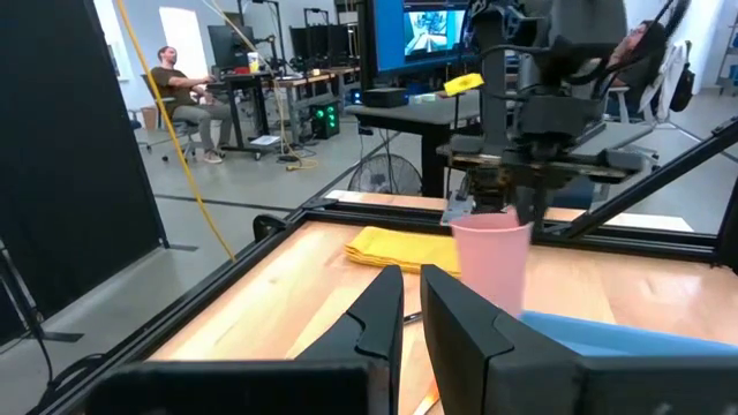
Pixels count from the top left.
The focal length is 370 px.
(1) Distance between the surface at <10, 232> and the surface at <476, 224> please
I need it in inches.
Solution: 87.7 in
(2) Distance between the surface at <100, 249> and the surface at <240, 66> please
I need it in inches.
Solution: 114.9 in
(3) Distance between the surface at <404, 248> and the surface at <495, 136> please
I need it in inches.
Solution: 10.0 in
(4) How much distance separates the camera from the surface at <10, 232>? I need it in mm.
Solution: 1719 mm
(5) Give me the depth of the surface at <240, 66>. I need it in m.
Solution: 4.354 m
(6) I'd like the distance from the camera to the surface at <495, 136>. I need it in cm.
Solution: 65.6 cm
